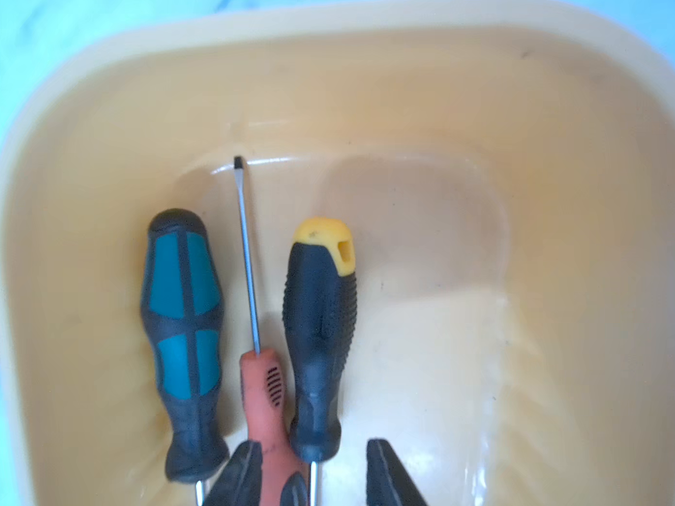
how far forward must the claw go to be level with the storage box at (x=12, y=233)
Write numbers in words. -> sixteen millimetres
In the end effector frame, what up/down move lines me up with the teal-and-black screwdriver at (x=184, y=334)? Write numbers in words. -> eighteen millimetres up
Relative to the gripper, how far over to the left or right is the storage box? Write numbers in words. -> seventy-nine millimetres left
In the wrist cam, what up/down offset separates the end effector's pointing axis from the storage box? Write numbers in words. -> fifty-nine millimetres up
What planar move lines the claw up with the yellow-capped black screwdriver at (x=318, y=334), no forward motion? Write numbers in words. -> zero millimetres right; twenty-two millimetres up
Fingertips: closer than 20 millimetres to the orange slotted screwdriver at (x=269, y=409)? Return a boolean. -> false
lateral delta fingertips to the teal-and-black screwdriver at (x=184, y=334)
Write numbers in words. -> forty-eight millimetres left
